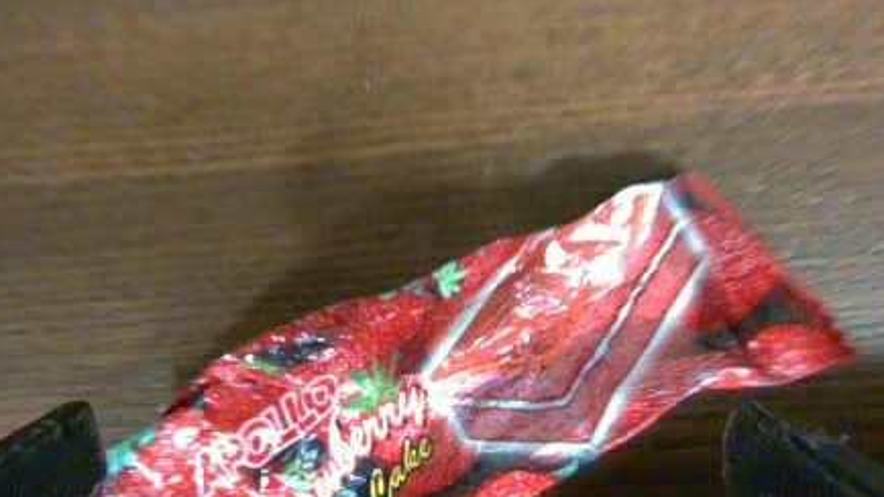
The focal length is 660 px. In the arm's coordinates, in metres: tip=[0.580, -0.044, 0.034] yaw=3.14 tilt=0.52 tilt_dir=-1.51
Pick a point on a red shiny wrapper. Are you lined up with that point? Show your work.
Red shiny wrapper: at (363, 434)
Going straight down, the gripper lands at: (418, 388)
Error right in the image ≈ -0.011 m
Error up in the image ≈ -0.010 m
Image right, in the arm's axes = (cos(yaw), sin(yaw)) = (cos(3.14), sin(3.14)) = (-1.000, 0.002)
Image up, in the arm's axes = (-sin(yaw), cos(yaw)) = (-0.002, -1.000)
Move = error right × image right + error up × image up = -0.011 × (-1.000, 0.002) + (-0.010) × (-0.002, -1.000) = (0.011, 0.010) m
Target = tip + move = (0.580, -0.044) + (0.011, 0.010) = (0.591, -0.034) m
Length of the move = √(0.011² + 0.010²) = 0.015 m
Lined up (within 0.02 m)? 0.015 < 0.02, so yes
